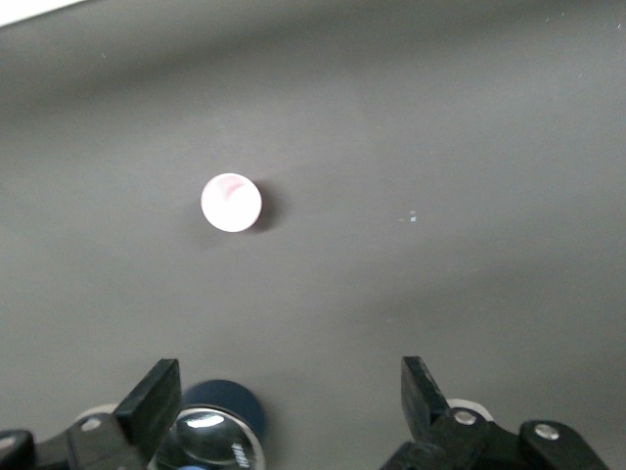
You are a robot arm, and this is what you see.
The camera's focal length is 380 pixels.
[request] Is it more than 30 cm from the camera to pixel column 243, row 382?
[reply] yes
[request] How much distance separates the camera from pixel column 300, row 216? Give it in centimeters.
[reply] around 58.7 cm
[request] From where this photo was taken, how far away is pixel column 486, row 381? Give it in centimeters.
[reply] around 62.1 cm
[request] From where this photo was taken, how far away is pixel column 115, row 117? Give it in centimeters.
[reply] around 56.8 cm
